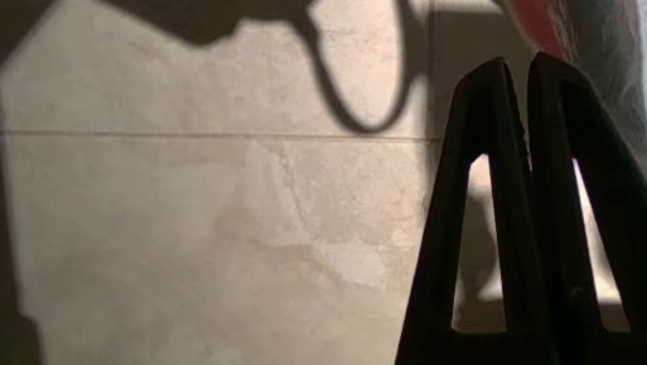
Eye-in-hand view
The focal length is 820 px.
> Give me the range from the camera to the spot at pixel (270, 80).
50.0 cm.
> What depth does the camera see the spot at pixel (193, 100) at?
Maybe 51.2 cm.
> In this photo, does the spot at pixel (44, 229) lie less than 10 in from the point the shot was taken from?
no
